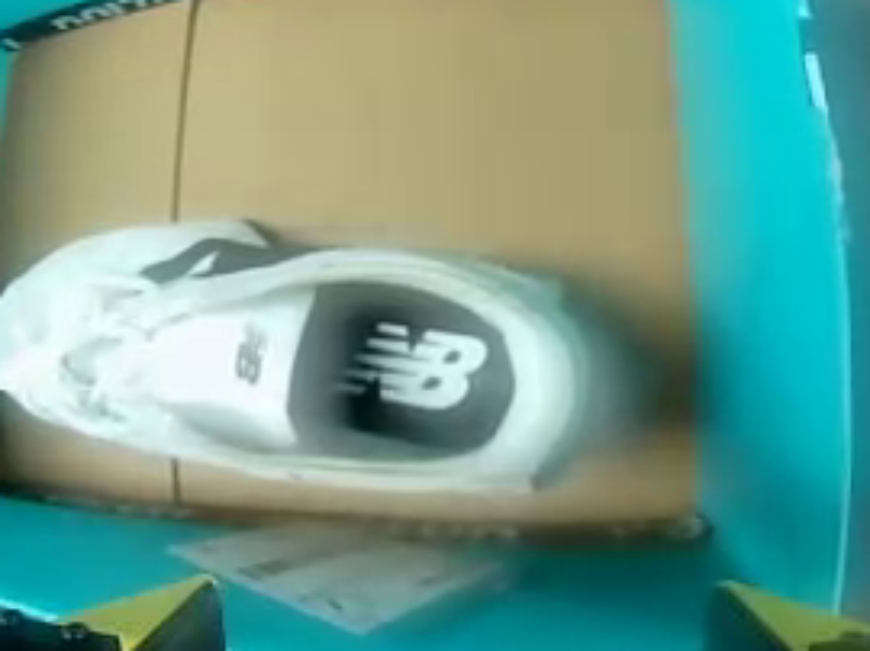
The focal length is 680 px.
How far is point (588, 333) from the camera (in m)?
0.30
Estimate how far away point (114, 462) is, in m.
0.33
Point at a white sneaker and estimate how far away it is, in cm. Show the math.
Location: (356, 369)
Opposite edges: (287, 477), (323, 251)
Size in the image = sqrt((323 - 287)^2 + (477 - 251)^2) = 229 px
Physical size ≈ 8.0 cm
Depth = focal length * physical size / size in the image = 680 * 8.0 / 229 = 23.8 cm
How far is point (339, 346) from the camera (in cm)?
24.3
